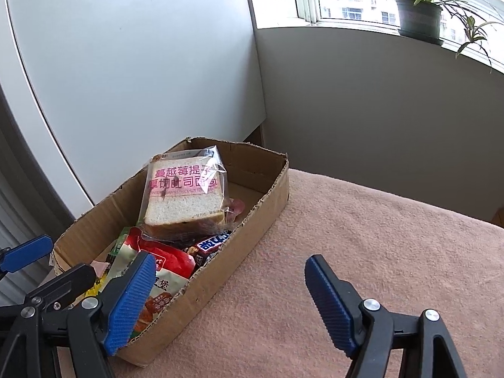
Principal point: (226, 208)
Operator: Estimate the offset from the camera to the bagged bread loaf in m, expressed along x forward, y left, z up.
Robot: (0.224, 0.041, -0.008)
